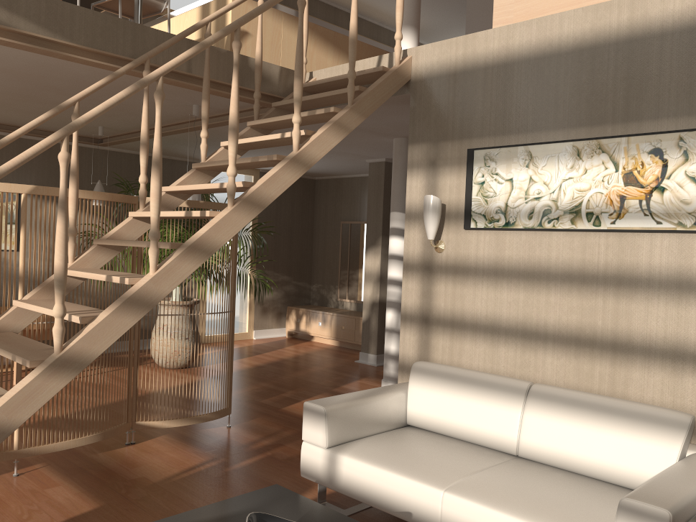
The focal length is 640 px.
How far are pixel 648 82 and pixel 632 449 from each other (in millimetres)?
1765

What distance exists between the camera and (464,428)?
328cm

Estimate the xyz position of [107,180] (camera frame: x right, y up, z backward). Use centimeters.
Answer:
(-280, 94, -744)

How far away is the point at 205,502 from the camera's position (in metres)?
3.34

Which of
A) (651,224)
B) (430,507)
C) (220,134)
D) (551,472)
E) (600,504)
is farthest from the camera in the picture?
(220,134)

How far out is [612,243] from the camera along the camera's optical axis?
3264 mm

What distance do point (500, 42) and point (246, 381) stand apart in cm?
402

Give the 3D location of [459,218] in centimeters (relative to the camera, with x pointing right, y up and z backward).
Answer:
(68, 26, -393)

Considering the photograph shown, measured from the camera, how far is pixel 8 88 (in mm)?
4911

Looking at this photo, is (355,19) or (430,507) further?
(355,19)

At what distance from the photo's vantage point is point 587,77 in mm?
3367

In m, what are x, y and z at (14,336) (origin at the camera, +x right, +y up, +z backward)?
(-1.69, -0.38, -3.24)

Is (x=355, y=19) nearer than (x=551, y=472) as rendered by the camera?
No

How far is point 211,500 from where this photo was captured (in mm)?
3383

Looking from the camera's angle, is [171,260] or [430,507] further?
[171,260]

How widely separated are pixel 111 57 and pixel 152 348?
3.56 meters

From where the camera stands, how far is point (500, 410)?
124 inches

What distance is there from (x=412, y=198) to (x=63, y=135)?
222cm

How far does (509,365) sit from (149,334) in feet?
17.8

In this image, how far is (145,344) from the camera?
7871 millimetres

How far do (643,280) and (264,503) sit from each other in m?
2.09

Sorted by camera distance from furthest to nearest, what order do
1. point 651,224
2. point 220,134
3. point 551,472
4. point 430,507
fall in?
point 220,134 > point 651,224 > point 551,472 > point 430,507

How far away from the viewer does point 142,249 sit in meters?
4.23
